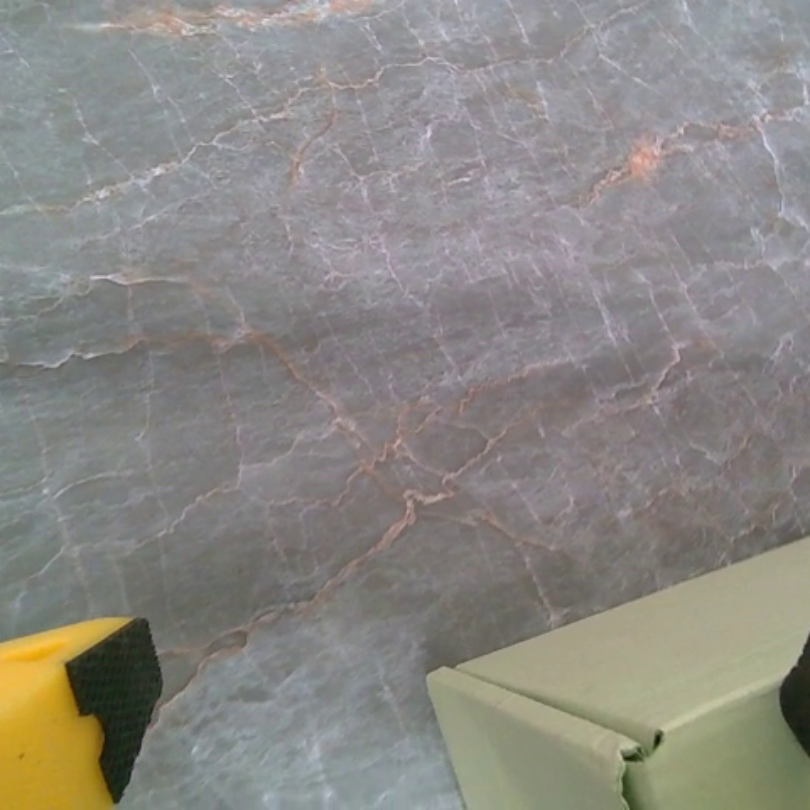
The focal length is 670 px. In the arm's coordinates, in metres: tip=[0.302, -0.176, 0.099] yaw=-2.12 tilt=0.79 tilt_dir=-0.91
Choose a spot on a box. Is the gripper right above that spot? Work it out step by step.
Box: pixel (642, 707)
Where the gripper would land: (369, 625)
Error right in the picture ~ 0.025 m
Error up in the picture ~ -0.009 m
Picture right, in the arm's axes = (cos(yaw), sin(yaw)) = (cos(-2.12), sin(-2.12)) = (-0.522, -0.853)
Picture up, in the arm's axes = (-sin(yaw), cos(yaw)) = (0.853, -0.522)
Move = error right * picture right + error up * picture up = 0.025 * (-0.522, -0.853) + (-0.009) * (0.853, -0.522) = (-0.021, -0.017) m
Target = tip + move = (0.302, -0.176) + (-0.021, -0.017) = (0.281, -0.193) m
Length of the move = sqrt((-0.021)**2 + (-0.017)**2) = 0.027 m
Lined up (within 0.02 m)? 0.027 >= 0.02, so no
